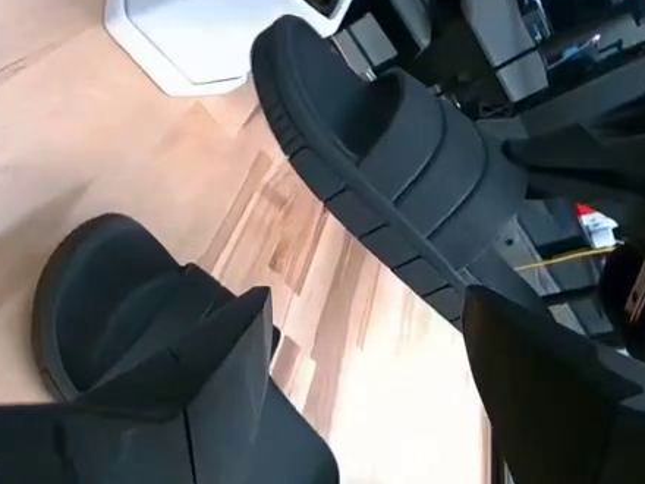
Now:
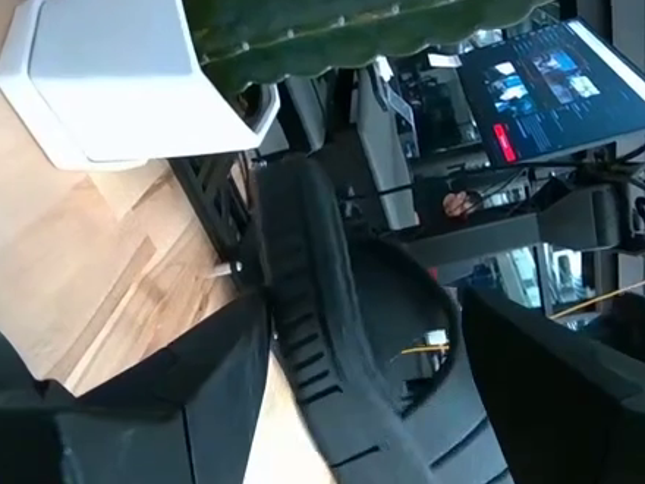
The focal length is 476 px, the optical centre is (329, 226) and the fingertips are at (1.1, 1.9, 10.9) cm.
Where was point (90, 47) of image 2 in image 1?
out of view
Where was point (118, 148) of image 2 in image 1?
[214, 65]
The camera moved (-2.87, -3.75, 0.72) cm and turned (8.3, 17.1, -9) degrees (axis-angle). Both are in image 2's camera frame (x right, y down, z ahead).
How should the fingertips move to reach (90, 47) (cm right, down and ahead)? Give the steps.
Match in image 1: out of view, so can't triangulate
Estimated depth: about 28.1 cm
Right of the camera: about -14.3 cm
Down from the camera: about -10.7 cm
Offset = (right, down, depth) - fingertips = (-14.3, -10.7, 28.1) - (1.1, 1.9, 10.9) = (-15.4, -12.6, 17.2) cm
Between the fingers? no
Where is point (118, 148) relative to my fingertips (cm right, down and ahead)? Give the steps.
Match in image 1: (214, 65)
Lens distortion: small
Corrected for the turn = (214, 65) rotated by (-8.3, -17.1, 9) degrees = (81, 96)
Disparity in y = 96 - 148 = -52 px
Pixels from centre = 96 - 226 = -130 px
Depth = (focal length * move down - pixels from centre * move ahead) / disparity = (476 * (-3.75) - (-130) * 0.72) / (-52) = (-1785 - (-93.6)) / (-52) = -1691.4 / (-52) = 32.5 cm
Right of the camera: about -14.6 cm
Down from the camera: about -5.3 cm
Offset = (right, down, depth) - fingertips = (-14.6, -5.3, 32.5) - (1.1, 1.9, 10.9) = (-15.7, -7.2, 21.6) cm
Between the fingers? no
